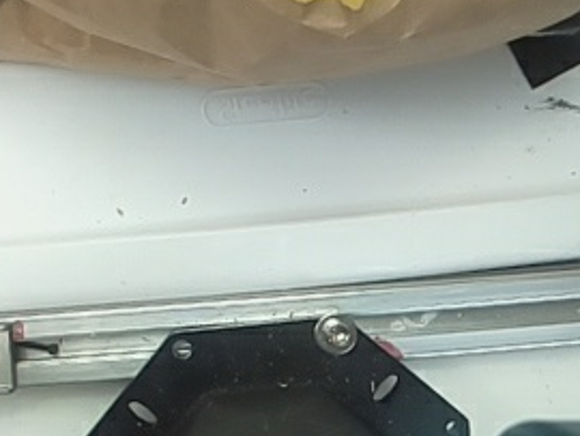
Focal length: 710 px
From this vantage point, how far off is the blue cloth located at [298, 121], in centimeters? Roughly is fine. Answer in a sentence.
The camera can't see the blue cloth from here.
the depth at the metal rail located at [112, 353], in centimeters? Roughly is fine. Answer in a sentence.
The camera is 27 cm from the metal rail located at [112, 353].
